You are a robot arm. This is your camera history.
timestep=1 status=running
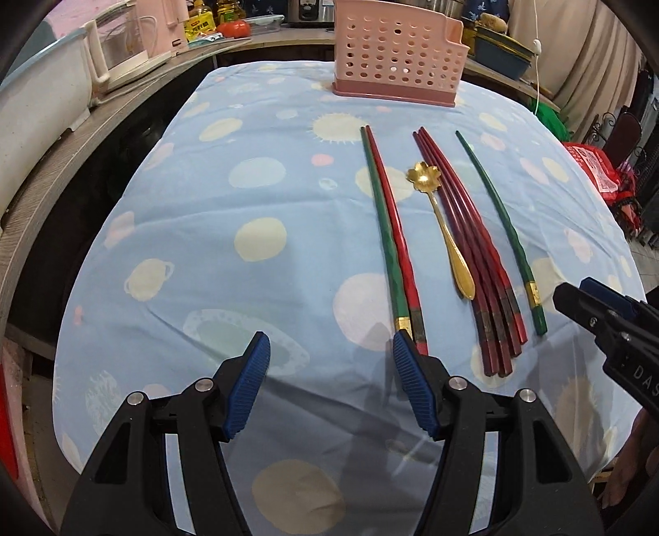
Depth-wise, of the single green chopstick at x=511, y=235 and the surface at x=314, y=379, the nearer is the surface at x=314, y=379.
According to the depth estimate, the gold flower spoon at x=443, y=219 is 17.4cm from the camera.
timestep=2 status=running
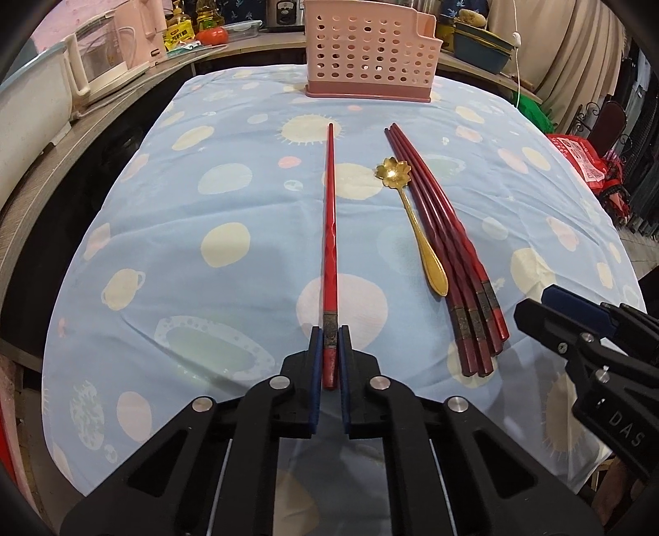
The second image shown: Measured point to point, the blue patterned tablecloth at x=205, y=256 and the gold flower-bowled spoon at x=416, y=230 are 14.2cm apart.
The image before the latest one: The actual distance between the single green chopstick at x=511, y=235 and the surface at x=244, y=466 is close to 24.0cm.
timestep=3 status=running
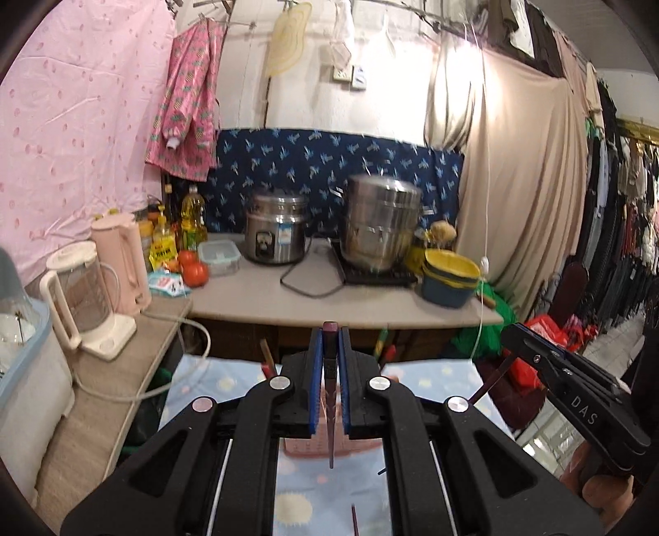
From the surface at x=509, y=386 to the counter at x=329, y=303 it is 89.4cm.
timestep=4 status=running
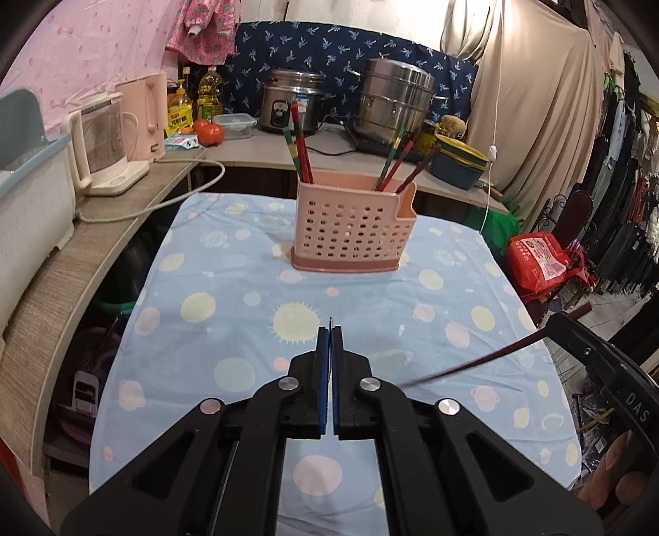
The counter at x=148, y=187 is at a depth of 41.6cm.
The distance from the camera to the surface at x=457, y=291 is 42.3cm.
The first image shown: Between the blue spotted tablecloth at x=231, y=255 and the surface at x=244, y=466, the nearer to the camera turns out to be the surface at x=244, y=466.
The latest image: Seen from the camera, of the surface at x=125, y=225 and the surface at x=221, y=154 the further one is the surface at x=221, y=154.
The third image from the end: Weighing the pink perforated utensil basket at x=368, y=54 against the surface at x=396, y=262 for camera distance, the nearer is the surface at x=396, y=262.
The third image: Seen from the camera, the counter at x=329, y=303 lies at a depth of 77.3cm.
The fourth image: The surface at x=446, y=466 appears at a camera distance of 4.7cm.
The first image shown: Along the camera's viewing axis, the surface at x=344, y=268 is 15.1cm out.
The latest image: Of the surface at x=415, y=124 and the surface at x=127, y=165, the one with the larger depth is the surface at x=415, y=124.
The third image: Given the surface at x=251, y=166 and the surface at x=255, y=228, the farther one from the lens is the surface at x=251, y=166.
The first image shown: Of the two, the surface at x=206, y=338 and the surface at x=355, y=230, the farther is the surface at x=355, y=230.
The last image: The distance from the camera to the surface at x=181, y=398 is 21.9cm.
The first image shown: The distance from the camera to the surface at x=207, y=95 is 31.1cm.
